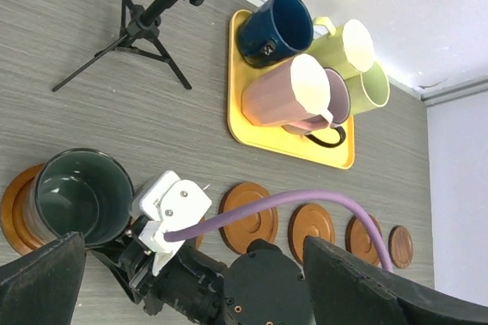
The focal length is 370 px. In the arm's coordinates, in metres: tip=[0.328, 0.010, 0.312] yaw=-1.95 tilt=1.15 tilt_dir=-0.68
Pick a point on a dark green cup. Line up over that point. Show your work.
Dark green cup: at (81, 196)
Spot straight below the gripper: (38, 254)
Error right in the picture: about 0.035 m
Error up in the picture: about 0.061 m
Picture right, in the arm's axes = (cos(yaw), sin(yaw)) = (cos(-1.95), sin(-1.95)) = (-0.370, -0.929)
Picture up, in the arm's axes = (-sin(yaw), cos(yaw)) = (0.929, -0.370)
Move = error right * picture right + error up * picture up = 0.035 * (-0.370, -0.929) + 0.061 * (0.929, -0.370) = (0.044, -0.055) m
New position = tip + move = (0.328, 0.010) + (0.044, -0.055) = (0.372, -0.045) m
Length of the move = sqrt(0.044^2 + (-0.055)^2) = 0.070 m
Lined up before the move (within 0.02 m)? 0.070 >= 0.02, so no
